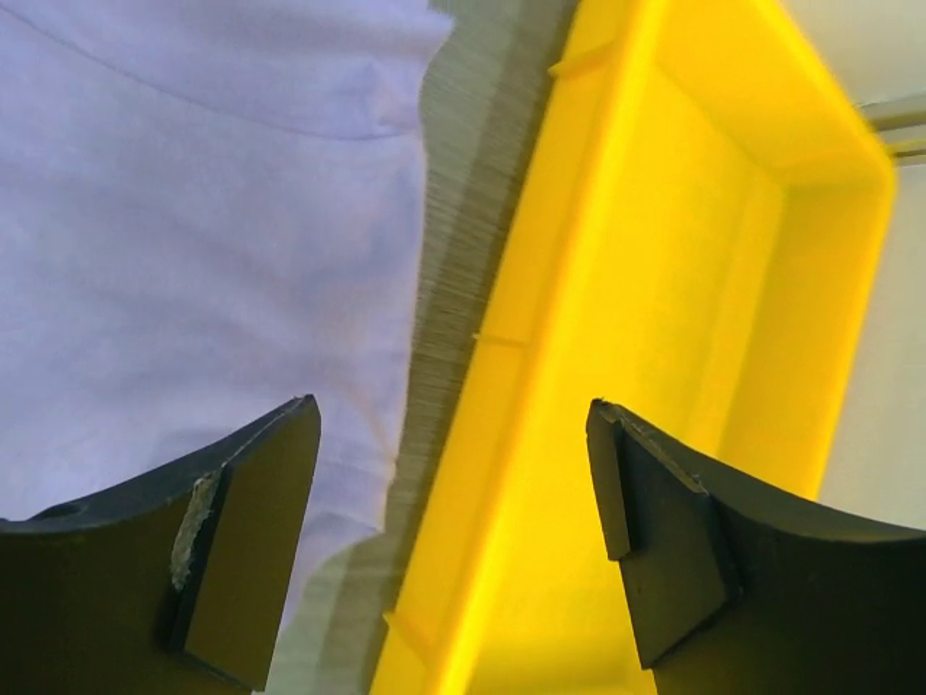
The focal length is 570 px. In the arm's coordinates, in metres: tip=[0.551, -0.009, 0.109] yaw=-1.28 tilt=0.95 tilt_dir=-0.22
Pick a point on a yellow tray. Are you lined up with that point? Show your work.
Yellow tray: at (686, 274)
Going straight down, the gripper lands at: (329, 376)
Error right in the image: about 0.223 m
Error up in the image: about 0.047 m
Image right, in the arm's axes = (cos(yaw), sin(yaw)) = (cos(-1.28), sin(-1.28)) = (0.287, -0.958)
Image up, in the arm's axes = (-sin(yaw), cos(yaw)) = (0.958, 0.287)
Move = error right * image right + error up * image up = 0.223 * (0.287, -0.958) + 0.047 * (0.958, 0.287) = (0.109, -0.200) m
New position = tip + move = (0.551, -0.009) + (0.109, -0.200) = (0.660, -0.209) m
Distance to move = sqrt(0.109^2 + (-0.200)^2) = 0.228 m
Lined up (within 0.02 m)? 0.228 >= 0.02, so no
